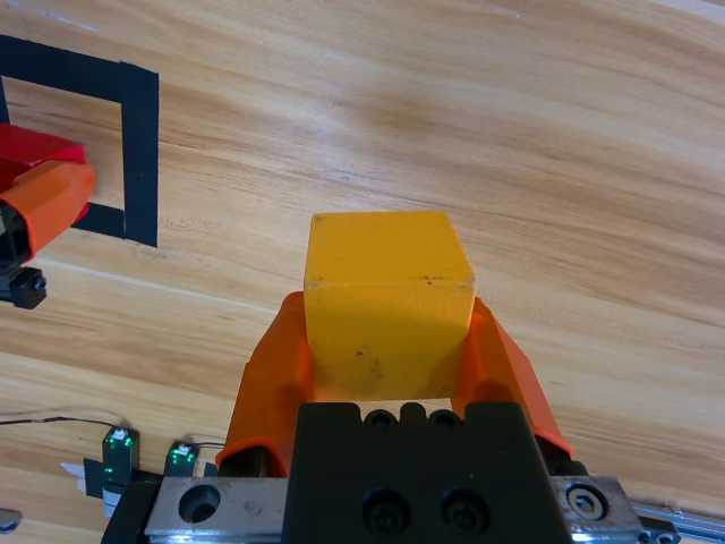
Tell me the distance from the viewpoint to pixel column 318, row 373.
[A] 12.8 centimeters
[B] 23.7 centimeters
[A]
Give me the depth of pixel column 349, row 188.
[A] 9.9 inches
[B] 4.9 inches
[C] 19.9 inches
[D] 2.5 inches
[A]
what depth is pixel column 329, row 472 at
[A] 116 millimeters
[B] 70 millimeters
[B]
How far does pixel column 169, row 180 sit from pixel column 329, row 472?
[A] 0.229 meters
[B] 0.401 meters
[A]
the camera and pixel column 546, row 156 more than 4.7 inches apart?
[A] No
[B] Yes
[B]
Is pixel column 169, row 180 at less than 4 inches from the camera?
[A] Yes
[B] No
[B]
